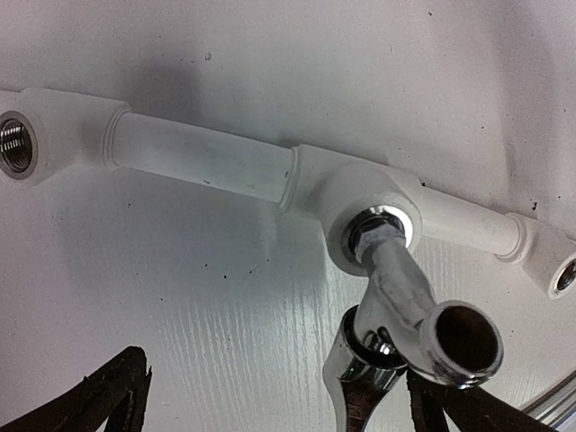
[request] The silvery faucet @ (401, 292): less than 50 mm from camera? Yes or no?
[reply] no
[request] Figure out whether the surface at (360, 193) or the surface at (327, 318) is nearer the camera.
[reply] the surface at (360, 193)
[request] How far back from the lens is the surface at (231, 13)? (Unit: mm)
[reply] 150 mm
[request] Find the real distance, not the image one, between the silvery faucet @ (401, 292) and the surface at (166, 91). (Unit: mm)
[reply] 147 mm
